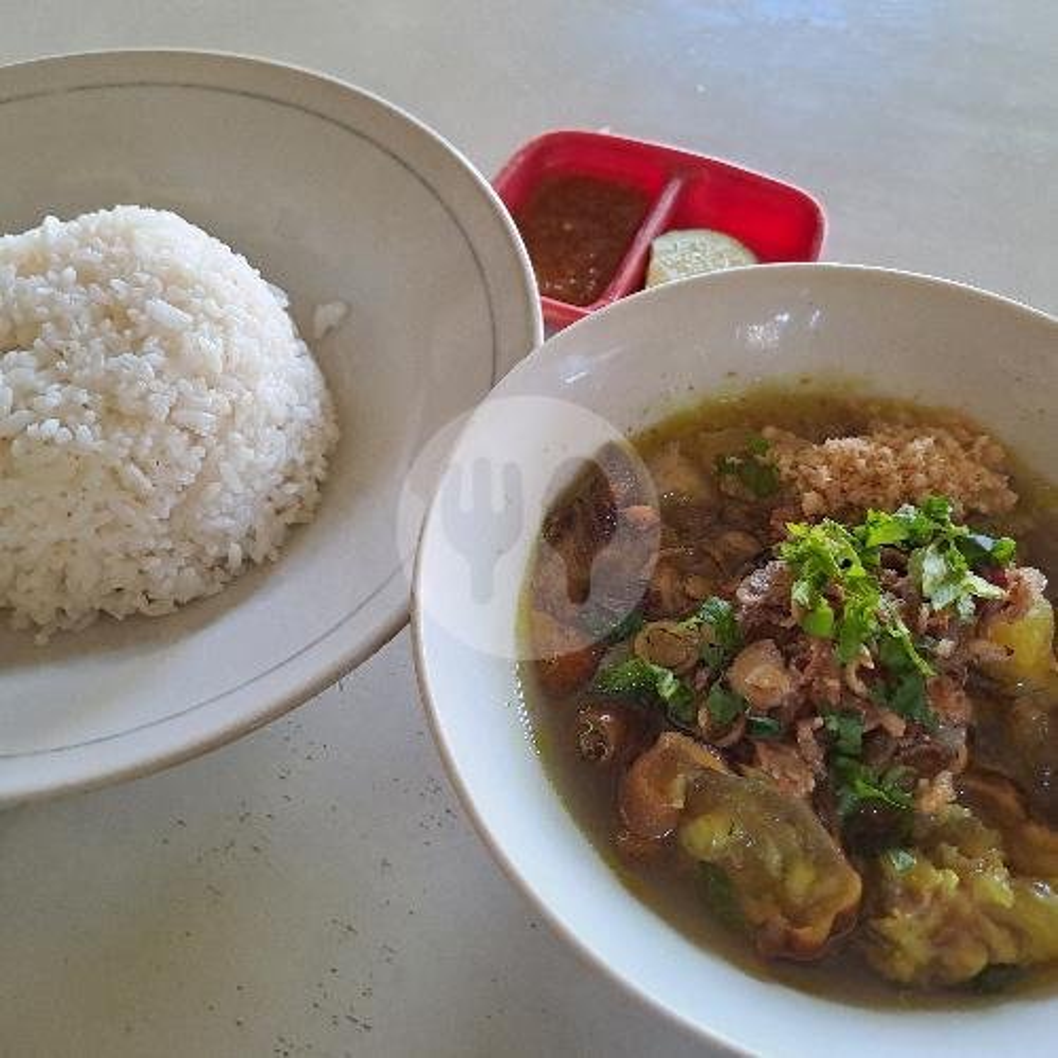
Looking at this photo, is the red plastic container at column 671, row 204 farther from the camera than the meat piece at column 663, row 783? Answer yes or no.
yes

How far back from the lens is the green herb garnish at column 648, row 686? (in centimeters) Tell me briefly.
Depth: 42 centimeters.

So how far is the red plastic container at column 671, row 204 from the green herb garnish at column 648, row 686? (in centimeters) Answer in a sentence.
That's roughly 20 centimeters.

